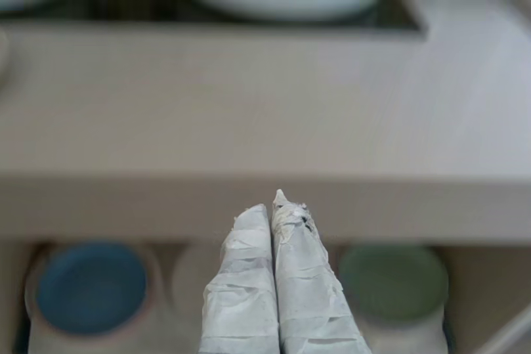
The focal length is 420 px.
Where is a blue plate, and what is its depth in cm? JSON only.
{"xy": [89, 288], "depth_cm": 77.1}
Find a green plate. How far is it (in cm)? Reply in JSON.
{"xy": [394, 282], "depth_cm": 79.7}
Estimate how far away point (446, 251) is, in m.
0.799
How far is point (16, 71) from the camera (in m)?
0.449
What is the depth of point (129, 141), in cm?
38.3
